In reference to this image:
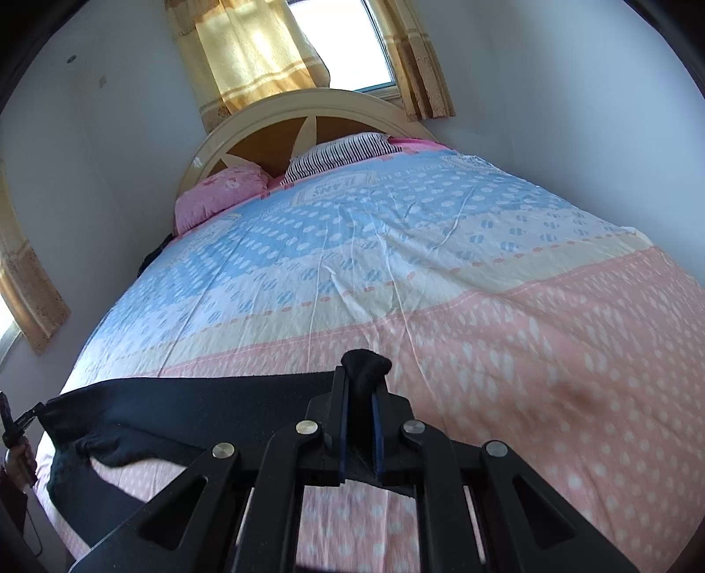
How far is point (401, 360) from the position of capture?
0.831 ft

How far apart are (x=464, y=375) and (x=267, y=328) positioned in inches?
10.58

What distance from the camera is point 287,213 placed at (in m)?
0.790

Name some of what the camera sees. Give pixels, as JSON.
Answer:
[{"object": "pants", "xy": [185, 406]}]

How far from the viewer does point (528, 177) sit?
1430 mm

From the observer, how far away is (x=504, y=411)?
6.72 inches

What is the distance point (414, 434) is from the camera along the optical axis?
0.074 m

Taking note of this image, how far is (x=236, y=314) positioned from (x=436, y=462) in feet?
1.385

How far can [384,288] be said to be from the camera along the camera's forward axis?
14.04 inches

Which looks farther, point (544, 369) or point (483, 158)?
point (483, 158)

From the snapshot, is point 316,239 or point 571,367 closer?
point 571,367

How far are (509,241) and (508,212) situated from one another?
0.386ft

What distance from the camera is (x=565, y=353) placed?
7.11 inches

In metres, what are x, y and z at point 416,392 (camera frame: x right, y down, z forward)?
(0.052, 0.077, 0.217)

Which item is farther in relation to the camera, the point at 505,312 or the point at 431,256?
the point at 431,256

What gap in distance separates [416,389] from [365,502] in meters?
0.105

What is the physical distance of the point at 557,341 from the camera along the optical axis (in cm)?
19.4

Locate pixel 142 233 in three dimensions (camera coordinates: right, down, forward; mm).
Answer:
(-1793, -582, 1701)
